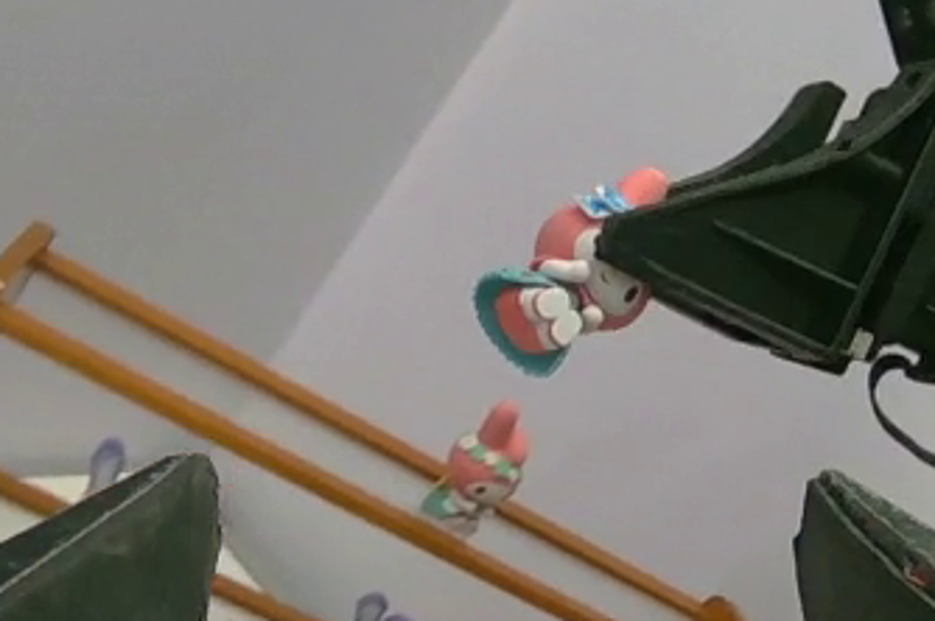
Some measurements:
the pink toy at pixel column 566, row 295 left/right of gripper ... Right.
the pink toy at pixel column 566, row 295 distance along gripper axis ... 0.152 m.
